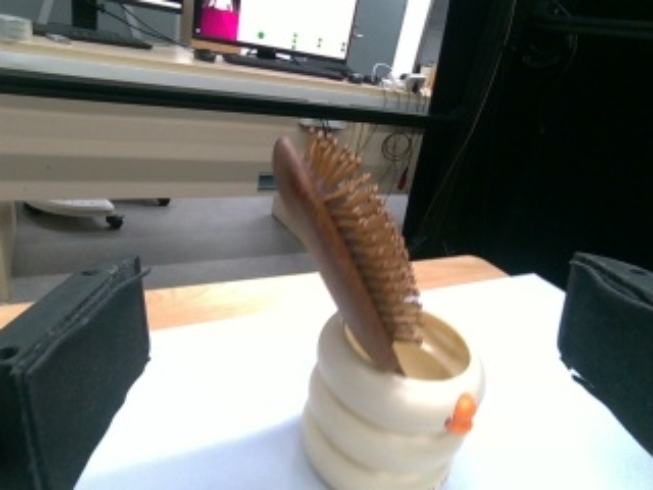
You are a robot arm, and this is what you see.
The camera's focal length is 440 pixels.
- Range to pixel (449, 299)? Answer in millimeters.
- 538 mm.
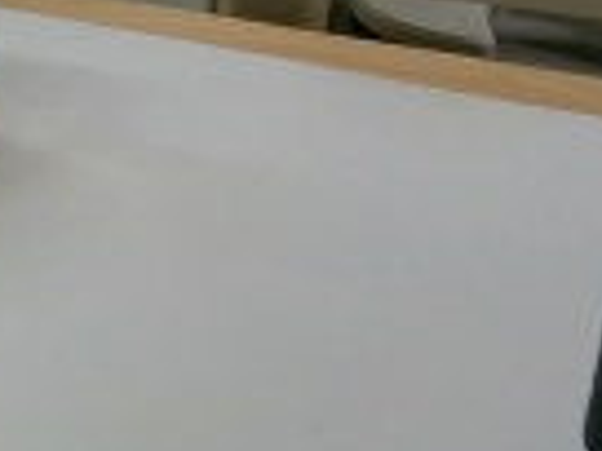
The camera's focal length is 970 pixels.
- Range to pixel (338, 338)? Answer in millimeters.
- 274 mm.
